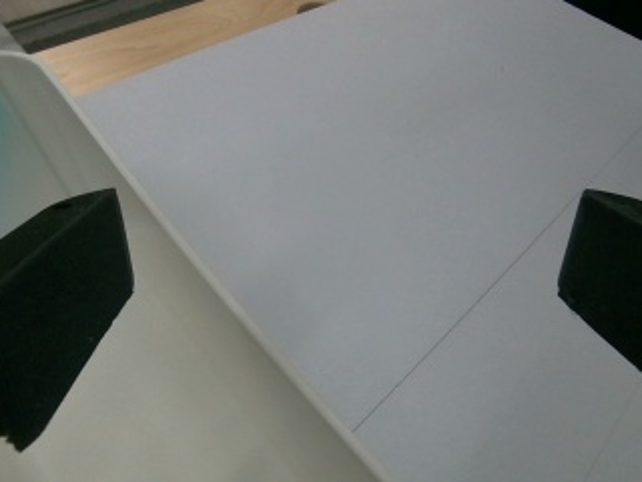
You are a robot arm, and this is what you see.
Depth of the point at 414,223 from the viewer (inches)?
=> 11.4 in
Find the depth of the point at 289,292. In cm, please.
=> 24.9 cm
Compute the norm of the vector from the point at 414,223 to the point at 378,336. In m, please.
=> 0.086 m
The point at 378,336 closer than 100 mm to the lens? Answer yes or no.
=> no
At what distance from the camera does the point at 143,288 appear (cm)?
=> 23.5 cm
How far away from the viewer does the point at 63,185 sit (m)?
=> 0.234 m
